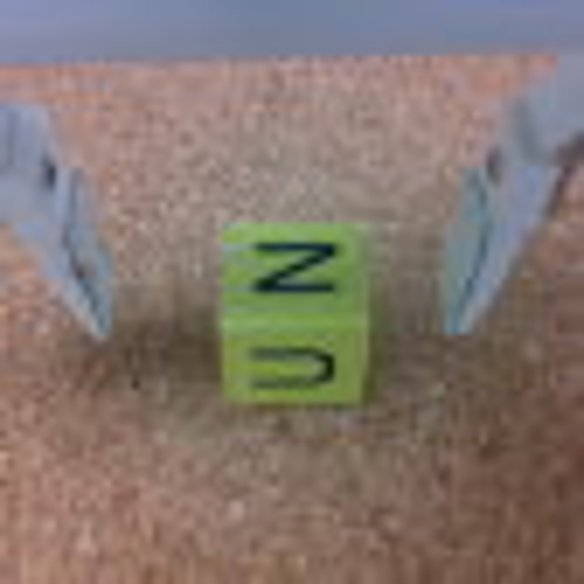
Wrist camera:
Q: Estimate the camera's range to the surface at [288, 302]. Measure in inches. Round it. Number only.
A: 7
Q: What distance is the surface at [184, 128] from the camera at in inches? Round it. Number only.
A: 11
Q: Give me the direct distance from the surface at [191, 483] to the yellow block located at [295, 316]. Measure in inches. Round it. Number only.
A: 2
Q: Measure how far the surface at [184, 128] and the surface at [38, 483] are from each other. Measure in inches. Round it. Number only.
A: 5
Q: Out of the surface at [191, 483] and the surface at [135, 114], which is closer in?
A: surface at [191, 483]
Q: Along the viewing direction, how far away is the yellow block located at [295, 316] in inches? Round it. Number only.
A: 6
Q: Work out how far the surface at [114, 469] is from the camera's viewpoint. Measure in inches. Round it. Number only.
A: 7
